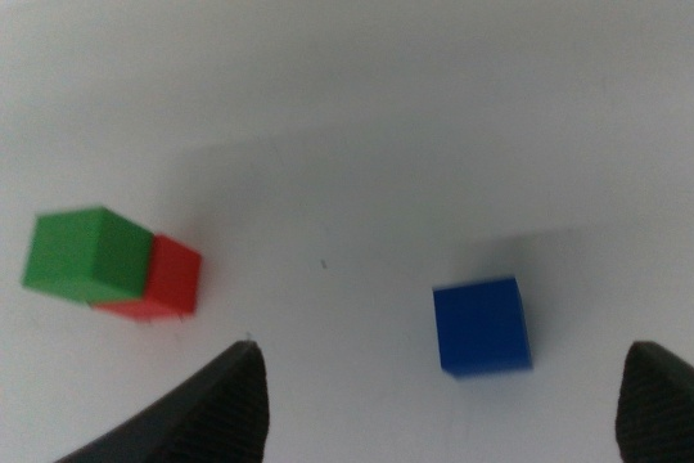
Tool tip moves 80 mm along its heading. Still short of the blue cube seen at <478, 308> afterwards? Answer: Yes
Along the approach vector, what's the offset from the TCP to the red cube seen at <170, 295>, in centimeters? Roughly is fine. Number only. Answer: 27
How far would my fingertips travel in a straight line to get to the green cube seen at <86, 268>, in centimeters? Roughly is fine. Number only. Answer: 31
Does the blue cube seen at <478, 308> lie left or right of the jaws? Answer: right
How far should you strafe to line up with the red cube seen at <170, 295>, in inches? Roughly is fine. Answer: 7 left
